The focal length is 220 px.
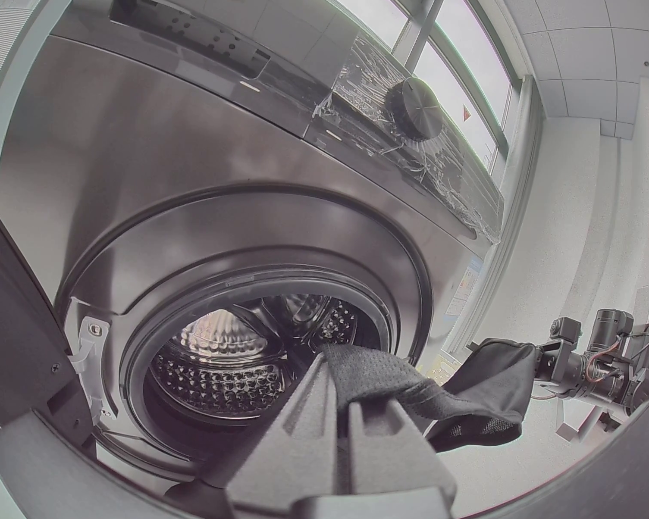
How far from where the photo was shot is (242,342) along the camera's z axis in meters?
0.530

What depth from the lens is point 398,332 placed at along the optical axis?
294 millimetres

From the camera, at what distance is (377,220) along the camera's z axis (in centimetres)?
20.0

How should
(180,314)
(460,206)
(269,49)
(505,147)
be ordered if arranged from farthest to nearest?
(505,147)
(460,206)
(180,314)
(269,49)

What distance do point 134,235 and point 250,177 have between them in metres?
0.088

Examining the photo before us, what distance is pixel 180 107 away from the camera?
10.1 cm

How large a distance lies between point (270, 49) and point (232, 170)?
0.082 metres

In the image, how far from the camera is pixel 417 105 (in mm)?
155

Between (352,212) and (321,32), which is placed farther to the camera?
(352,212)

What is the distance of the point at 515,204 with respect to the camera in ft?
5.129

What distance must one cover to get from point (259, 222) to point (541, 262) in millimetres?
2566

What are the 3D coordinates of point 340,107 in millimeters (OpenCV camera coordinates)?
(11, -107, 136)

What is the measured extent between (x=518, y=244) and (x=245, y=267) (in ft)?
8.570

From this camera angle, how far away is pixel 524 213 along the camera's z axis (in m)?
1.766

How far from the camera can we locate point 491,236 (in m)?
0.300

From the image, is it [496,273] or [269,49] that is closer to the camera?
[269,49]

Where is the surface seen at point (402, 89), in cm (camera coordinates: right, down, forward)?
(6.4, -14.0, 14.7)
